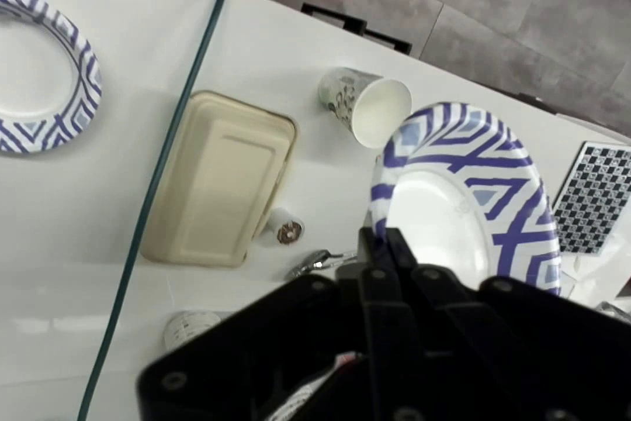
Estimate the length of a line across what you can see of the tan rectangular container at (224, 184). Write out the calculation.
Physical size ≈ 21.7 cm
Opposite edges: (191, 265), (248, 104)
Size in the image = √((248 − 191)² + (265 − 104)²) = 171 px
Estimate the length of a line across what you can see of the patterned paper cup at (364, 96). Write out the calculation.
Physical size ≈ 7.0 cm
Opposite edges: (343, 123), (381, 76)
Size in the image = √((381 − 343)² + (123 − 76)²) = 60 px
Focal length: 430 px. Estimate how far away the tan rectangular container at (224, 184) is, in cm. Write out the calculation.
Depth = focal length × physical size / size in the image = 430 × 21.7 / 171 = 54.6 cm
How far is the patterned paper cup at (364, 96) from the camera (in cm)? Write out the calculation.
Depth = focal length × physical size / size in the image = 430 × 7.0 / 60 = 50.2 cm
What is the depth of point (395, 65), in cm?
62.7
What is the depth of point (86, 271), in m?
0.581
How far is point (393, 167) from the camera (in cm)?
17.2
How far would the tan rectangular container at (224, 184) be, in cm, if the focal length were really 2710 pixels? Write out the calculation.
Depth = focal length × physical size / size in the image = 2710 × 21.7 / 171 = 343.9 cm
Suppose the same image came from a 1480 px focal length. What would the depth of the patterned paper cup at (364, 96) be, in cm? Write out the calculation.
Depth = focal length × physical size / size in the image = 1480 × 7.0 / 60 = 172.7 cm
